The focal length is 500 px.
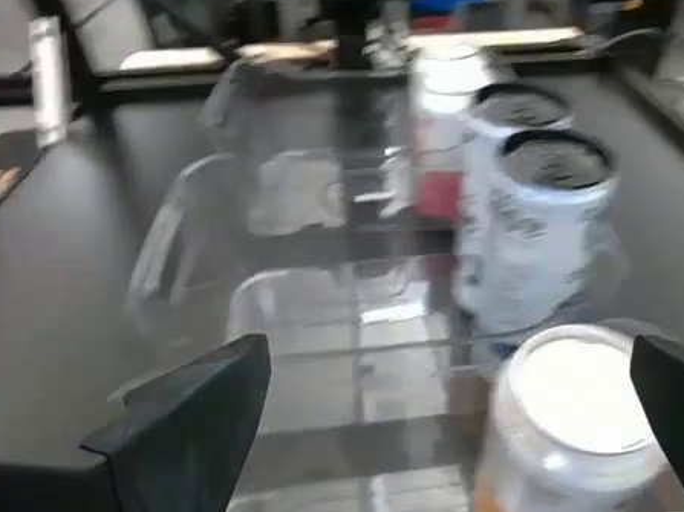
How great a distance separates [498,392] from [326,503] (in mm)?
139

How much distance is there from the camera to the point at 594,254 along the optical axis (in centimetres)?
23.7

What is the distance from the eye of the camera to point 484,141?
0.870ft

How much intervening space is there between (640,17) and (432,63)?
2591mm

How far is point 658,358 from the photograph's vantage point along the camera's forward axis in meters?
0.088

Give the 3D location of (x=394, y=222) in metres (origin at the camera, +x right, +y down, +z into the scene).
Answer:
(0.050, -0.032, 0.466)

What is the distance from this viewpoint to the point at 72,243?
484mm

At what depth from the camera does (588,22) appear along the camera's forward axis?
2.269 meters

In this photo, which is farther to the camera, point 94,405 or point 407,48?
point 407,48

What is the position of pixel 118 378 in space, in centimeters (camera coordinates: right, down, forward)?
(-15.3, 8.5, 36.1)

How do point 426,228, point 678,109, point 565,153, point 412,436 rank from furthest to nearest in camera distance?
1. point 678,109
2. point 426,228
3. point 412,436
4. point 565,153

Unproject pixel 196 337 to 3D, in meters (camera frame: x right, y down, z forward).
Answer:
(-0.107, 0.061, 0.383)

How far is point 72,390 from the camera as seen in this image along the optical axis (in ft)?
1.172

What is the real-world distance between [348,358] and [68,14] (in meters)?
0.590

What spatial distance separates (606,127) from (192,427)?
2.087 ft

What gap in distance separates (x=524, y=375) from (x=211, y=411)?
0.447ft

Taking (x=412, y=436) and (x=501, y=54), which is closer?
(x=412, y=436)

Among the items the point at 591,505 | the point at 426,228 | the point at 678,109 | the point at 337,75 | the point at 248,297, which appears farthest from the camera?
the point at 337,75

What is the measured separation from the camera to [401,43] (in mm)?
707

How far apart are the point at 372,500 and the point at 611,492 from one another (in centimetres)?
15.0

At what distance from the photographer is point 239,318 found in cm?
39.1

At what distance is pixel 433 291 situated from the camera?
393mm
